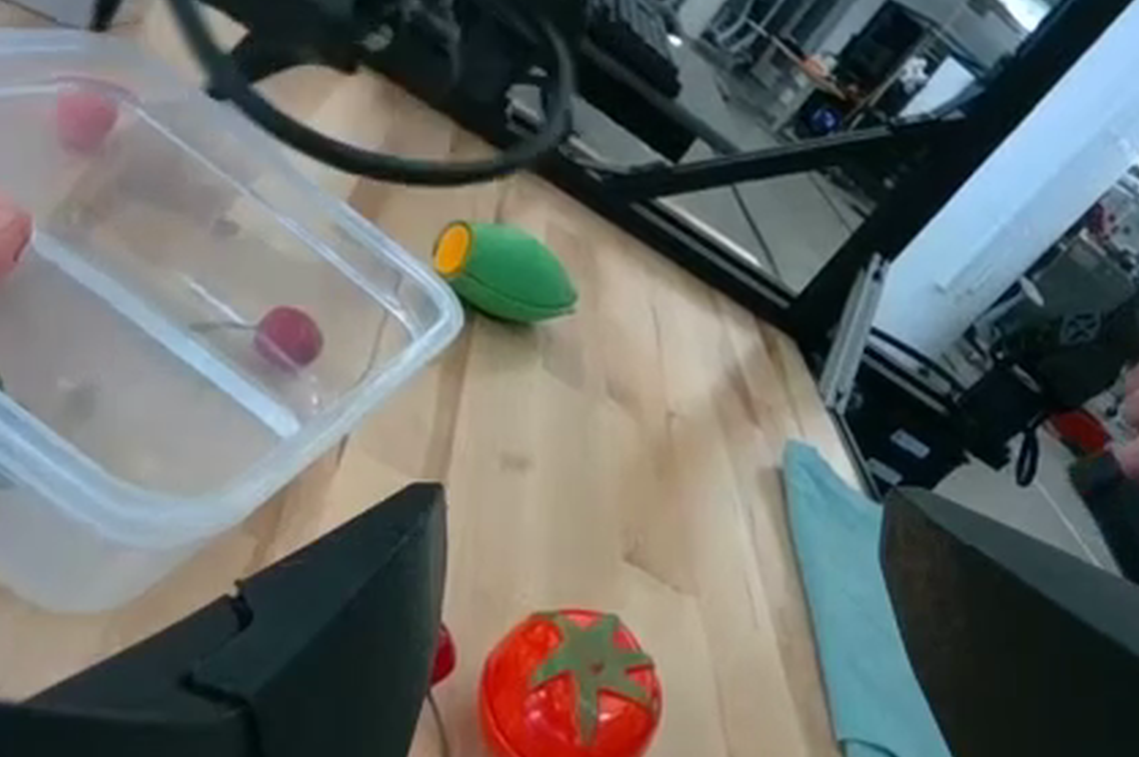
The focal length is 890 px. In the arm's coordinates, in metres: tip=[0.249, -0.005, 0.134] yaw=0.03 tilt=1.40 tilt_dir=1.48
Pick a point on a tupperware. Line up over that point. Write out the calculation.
Tupperware: at (66, 388)
Where the gripper would land: below the image
Offset right in the image ≈ -0.100 m
Offset up in the image ≈ 0.155 m
Image right, in the arm's axes = (cos(yaw), sin(yaw)) = (cos(0.03), sin(0.03)) = (1.000, 0.030)
Image up, in the arm's axes = (-sin(yaw), cos(yaw)) = (-0.030, 1.000)
Move = offset right × image right + offset up × image up = -0.100 × (1.000, 0.030) + 0.155 × (-0.030, 1.000) = (-0.105, 0.152) m
Goal = tip + move = (0.249, -0.005) + (-0.105, 0.152) = (0.144, 0.147) m
Length of the move = √((-0.105)² + 0.152²) = 0.185 m
Lined up before the move (within 0.02 m)? 0.185 ≥ 0.02, so no
